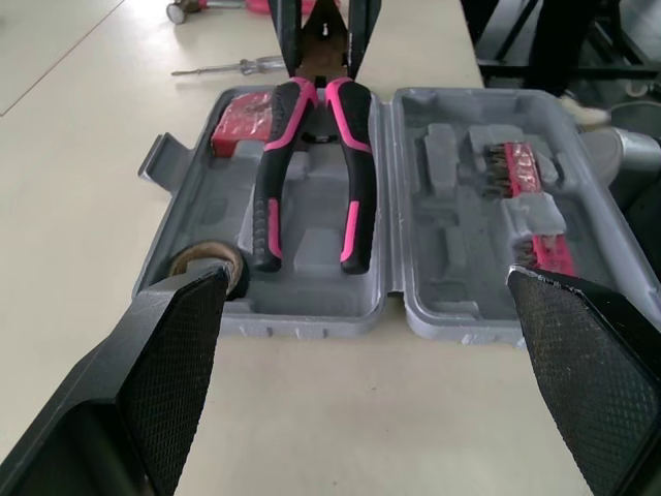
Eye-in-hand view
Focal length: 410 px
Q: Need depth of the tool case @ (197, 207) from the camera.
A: It's 24.1 cm away.
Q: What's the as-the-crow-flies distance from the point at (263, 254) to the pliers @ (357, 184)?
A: Around 5.2 cm, point to point.
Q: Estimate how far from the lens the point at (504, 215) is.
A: Its depth is about 23.0 cm.
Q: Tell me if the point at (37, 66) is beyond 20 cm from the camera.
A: yes
